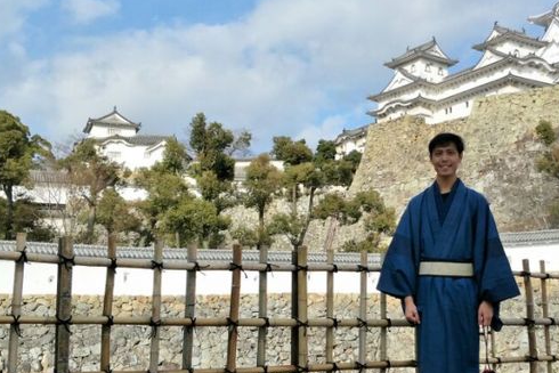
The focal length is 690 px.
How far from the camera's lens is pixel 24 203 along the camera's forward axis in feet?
61.5

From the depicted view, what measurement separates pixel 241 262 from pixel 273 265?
8.5 inches

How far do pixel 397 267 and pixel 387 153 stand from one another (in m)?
22.6

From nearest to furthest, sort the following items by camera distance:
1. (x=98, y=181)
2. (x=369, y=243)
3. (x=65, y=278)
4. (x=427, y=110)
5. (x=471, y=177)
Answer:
(x=65, y=278) → (x=369, y=243) → (x=98, y=181) → (x=471, y=177) → (x=427, y=110)

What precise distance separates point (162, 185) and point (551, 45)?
17.5 m

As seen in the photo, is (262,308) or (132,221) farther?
(132,221)

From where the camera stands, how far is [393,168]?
25.0 metres

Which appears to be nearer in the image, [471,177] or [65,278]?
[65,278]

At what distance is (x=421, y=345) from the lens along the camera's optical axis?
3.21 metres

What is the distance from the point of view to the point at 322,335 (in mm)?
11480

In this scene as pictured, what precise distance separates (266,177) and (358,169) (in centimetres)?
936

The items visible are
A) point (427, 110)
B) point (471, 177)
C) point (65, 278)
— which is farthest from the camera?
point (427, 110)

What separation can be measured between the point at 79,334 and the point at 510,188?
50.8ft

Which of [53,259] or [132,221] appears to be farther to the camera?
[132,221]

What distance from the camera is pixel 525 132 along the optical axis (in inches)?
874

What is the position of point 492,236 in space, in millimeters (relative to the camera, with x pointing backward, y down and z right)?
(-3225, 238, 1009)

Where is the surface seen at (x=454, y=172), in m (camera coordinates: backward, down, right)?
(-3.32, -0.07, 0.85)

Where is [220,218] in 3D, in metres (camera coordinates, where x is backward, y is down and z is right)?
(-16.17, 0.75, -1.37)

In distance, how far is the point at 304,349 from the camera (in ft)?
11.2

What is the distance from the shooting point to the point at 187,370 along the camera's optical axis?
3.09m

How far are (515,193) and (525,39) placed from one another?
9.30 metres

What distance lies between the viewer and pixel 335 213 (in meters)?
18.0

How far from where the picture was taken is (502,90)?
84.5ft
